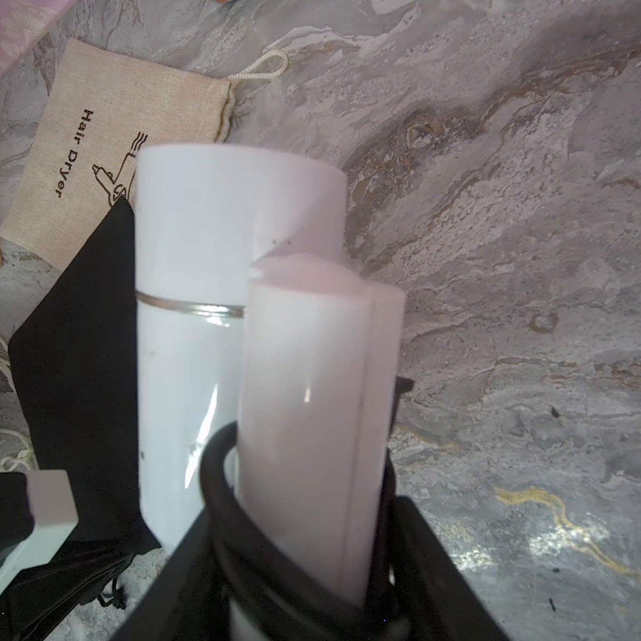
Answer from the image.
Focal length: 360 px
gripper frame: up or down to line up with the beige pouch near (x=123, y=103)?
up

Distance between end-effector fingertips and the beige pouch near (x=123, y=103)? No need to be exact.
~40 centimeters

